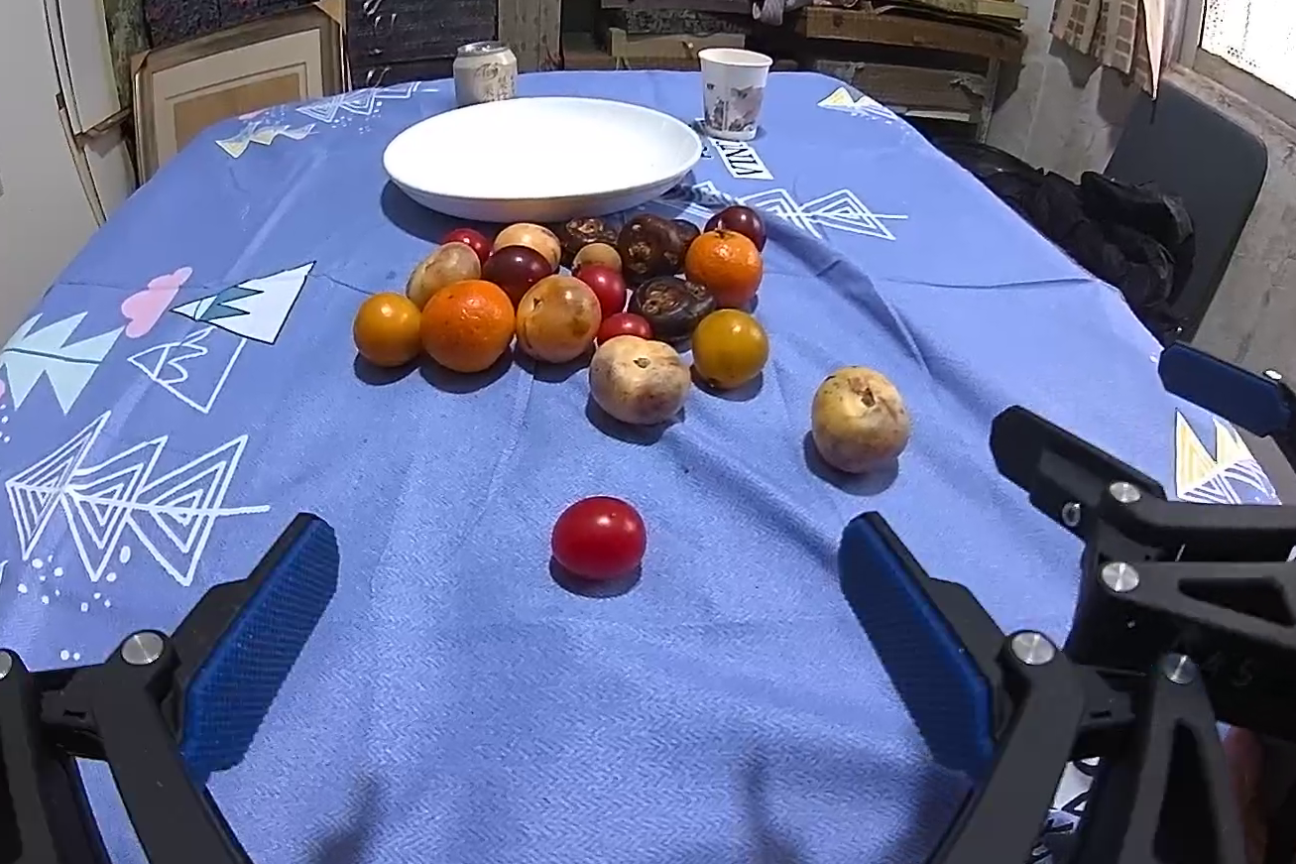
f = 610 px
width of the red tomato at (598,540) in scene: 0.033 metres
which nearer the red tomato at (598,540) or the pale round fruit at (857,410): the red tomato
distant one of the blue cloth at (494,778), the white plate at (543,155): the white plate
